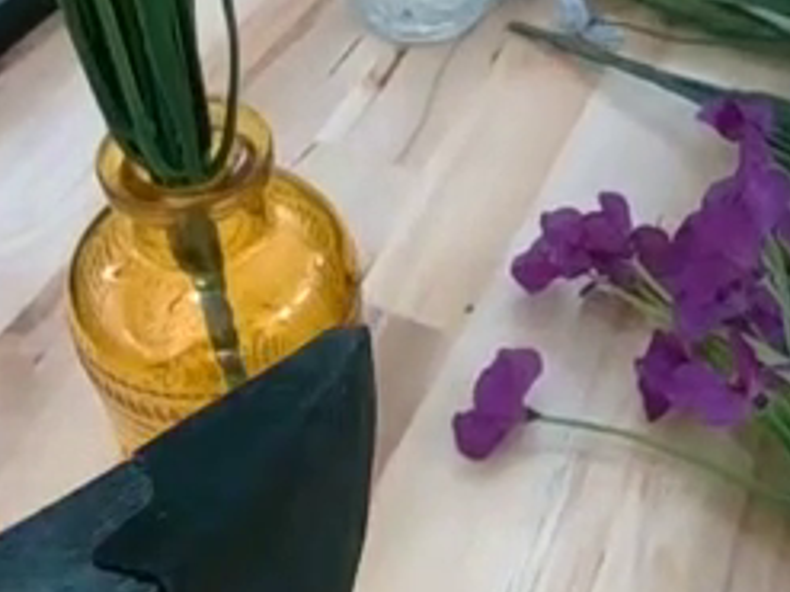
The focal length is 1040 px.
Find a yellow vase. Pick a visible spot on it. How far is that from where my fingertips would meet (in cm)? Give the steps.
Where the fingertips would meet: at (608, 379), depth: about 11.0 cm
Yellow vase: at (215, 270), depth: about 20.6 cm
Forward = object depth - fingertip depth = 20.6 - 11.0 = 9.6 cm
Right of the fingertips: about -6.9 cm
Down from the fingertips: about -0.5 cm
Straight-line distance = sqrt(forward^2 + right^2 + down^2) = sqrt(9.6^2 + (-6.9)^2 + (-0.5)^2) = 11.8 cm
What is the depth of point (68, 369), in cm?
31.6
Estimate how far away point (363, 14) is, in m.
0.43
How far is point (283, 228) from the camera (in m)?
0.22
